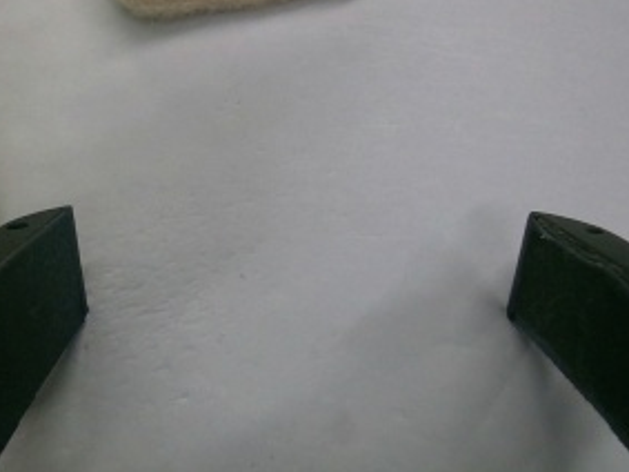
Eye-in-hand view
From where this photo was taken, how far away is the surface at (47, 152) (cm)? Just the number.

10.9

Pick the farther one: the surface at (232, 453) or the surface at (203, 143).

surface at (203, 143)

How far does the surface at (47, 152) sit from the surface at (574, 359) (cm)? Just the number.

11.5

Give the depth of the surface at (378, 107) relative to the camera. Measure in cm. Just the number.

12.6

